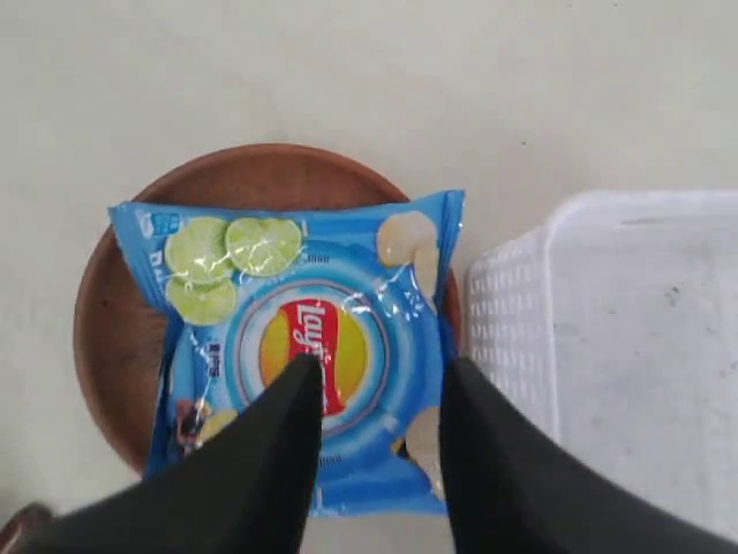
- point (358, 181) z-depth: 23.7 cm
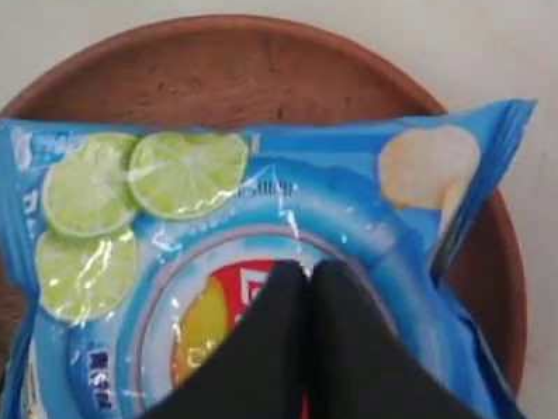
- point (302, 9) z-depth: 20.6 cm
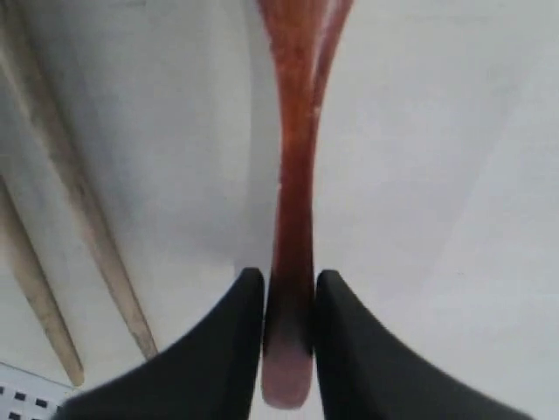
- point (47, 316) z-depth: 15.1 cm
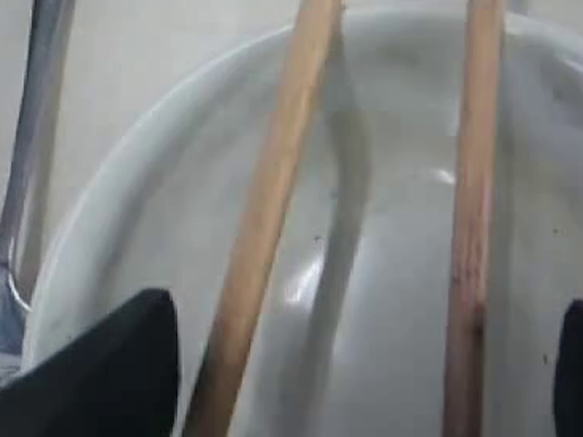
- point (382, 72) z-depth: 15.1 cm
